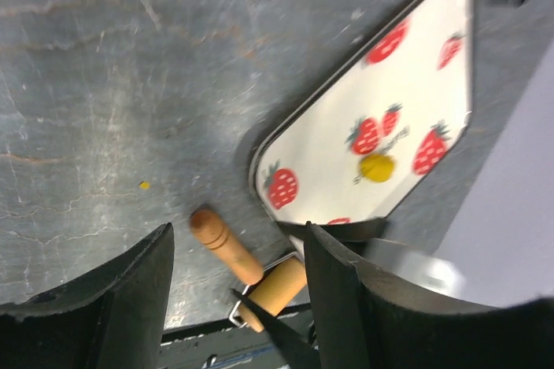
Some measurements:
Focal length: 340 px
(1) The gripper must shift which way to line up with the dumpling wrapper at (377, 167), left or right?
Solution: right
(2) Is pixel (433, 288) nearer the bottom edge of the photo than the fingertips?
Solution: yes
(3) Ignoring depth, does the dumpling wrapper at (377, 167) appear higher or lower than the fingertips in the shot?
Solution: higher
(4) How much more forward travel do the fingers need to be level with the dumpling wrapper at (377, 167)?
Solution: roughly 21cm
